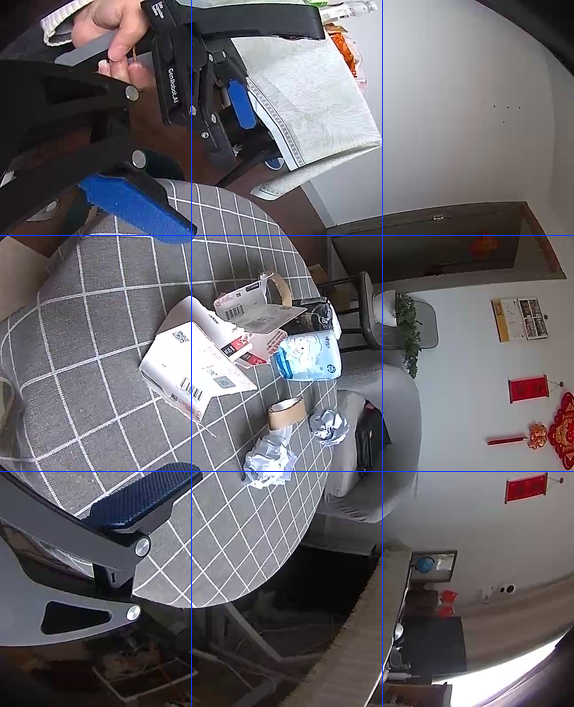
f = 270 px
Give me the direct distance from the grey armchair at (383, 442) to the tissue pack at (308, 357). 1.298 m.
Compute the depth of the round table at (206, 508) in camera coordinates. 0.204 m.
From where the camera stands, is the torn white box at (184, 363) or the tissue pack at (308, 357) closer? The torn white box.
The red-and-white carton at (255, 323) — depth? 0.245 m.
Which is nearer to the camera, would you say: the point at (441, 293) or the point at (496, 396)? The point at (496, 396).
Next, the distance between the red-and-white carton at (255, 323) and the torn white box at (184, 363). 0.079 m.
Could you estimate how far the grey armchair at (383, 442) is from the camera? 1.373 m.
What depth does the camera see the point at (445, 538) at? 1.099 m.
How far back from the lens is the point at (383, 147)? 1.485 m.
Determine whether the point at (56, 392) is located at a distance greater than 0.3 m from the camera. Nope.
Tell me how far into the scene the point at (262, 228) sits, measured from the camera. 0.328 m.
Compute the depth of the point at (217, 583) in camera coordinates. 0.190 m.
